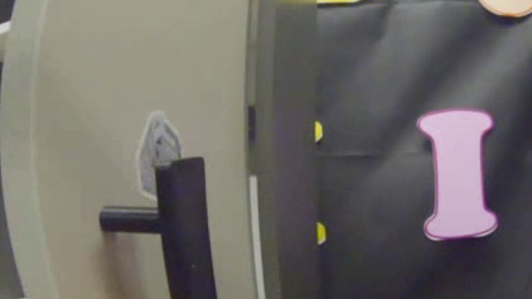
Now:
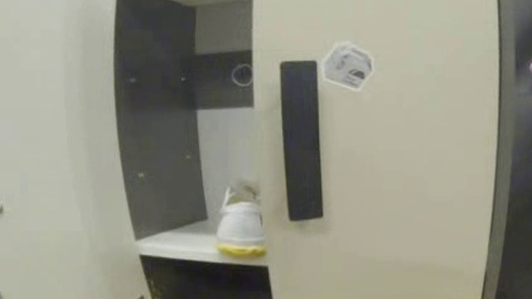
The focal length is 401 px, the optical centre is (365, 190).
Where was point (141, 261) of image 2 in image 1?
out of view
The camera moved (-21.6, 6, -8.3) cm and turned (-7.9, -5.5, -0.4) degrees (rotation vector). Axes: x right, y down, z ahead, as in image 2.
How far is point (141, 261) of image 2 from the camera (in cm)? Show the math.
In image 1: out of view, so can't triangulate
Estimated depth ~ 53.2 cm
